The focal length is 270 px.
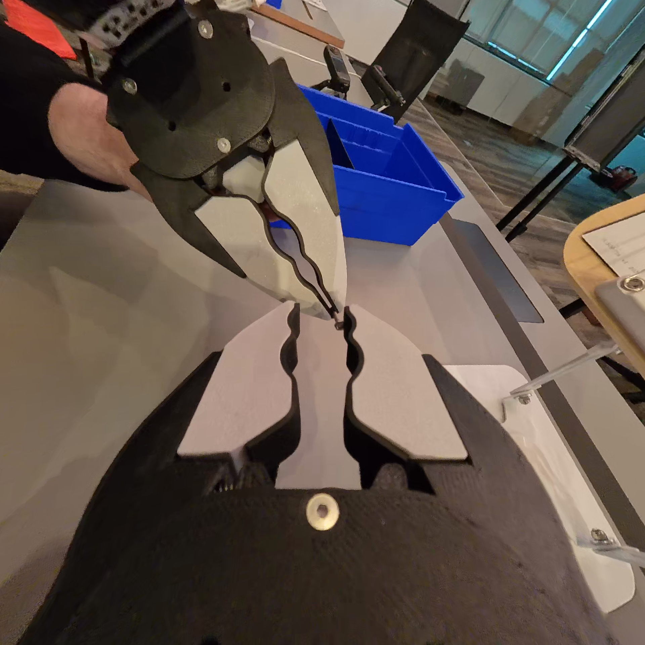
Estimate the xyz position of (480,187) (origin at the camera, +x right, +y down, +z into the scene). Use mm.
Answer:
(1756, -1506, 3013)

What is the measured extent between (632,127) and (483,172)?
3.020 m

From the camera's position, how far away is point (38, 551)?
15.0cm

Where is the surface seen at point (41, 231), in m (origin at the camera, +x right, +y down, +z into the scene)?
(-0.261, -0.084, 0.251)

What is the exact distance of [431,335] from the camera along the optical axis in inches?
13.80

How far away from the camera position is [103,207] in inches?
11.39

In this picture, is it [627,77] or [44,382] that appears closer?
[44,382]

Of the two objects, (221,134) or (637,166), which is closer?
(221,134)

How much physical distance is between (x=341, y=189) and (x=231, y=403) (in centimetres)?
31.2

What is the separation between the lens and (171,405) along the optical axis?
7.5cm

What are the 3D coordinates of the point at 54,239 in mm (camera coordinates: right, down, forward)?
(-250, -77, 252)

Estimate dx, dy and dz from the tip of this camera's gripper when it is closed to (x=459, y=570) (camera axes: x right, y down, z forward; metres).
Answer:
(0.021, 0.047, -0.101)

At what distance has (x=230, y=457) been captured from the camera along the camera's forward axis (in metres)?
0.063

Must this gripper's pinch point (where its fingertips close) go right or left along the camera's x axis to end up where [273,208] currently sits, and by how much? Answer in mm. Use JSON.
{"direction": "left", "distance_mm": 26}

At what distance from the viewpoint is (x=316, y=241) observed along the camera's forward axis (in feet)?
0.482

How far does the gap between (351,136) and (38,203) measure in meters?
0.433

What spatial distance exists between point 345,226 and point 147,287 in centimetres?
25.7

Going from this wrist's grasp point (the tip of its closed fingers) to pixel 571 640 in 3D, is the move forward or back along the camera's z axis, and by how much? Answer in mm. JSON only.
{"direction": "back", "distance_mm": 108}

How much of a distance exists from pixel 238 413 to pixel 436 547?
5.2 cm

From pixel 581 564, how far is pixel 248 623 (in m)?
0.367

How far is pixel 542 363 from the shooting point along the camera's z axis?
39.5cm

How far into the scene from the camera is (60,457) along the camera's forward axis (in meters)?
0.174

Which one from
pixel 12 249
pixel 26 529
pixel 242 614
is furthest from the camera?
pixel 12 249

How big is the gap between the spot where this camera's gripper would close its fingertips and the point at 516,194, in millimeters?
4259

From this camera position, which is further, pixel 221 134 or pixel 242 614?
pixel 221 134

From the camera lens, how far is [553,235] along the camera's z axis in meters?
2.955

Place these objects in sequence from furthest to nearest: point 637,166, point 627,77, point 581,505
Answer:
1. point 637,166
2. point 627,77
3. point 581,505
